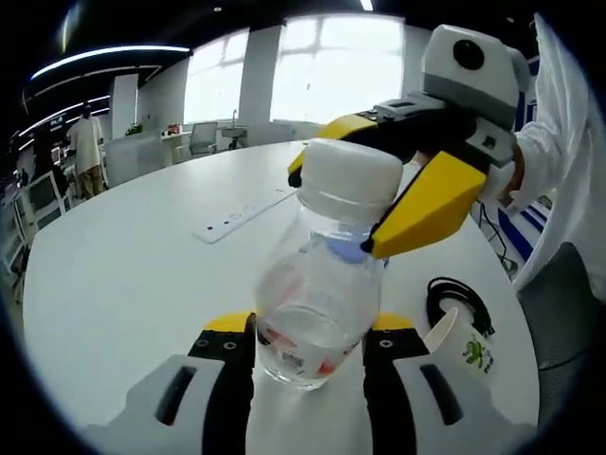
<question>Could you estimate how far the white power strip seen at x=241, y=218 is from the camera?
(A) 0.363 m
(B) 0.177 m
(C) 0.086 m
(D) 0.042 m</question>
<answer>A</answer>
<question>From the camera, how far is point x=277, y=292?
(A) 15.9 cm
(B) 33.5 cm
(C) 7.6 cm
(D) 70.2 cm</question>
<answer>C</answer>
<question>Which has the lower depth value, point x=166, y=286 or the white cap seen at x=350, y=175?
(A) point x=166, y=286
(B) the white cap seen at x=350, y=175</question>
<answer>B</answer>
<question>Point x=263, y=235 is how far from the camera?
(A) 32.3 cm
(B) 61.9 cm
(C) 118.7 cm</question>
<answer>A</answer>
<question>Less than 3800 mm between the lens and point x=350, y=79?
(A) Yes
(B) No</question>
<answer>A</answer>
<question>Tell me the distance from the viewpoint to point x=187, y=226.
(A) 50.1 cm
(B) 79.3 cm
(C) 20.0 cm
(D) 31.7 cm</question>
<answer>D</answer>
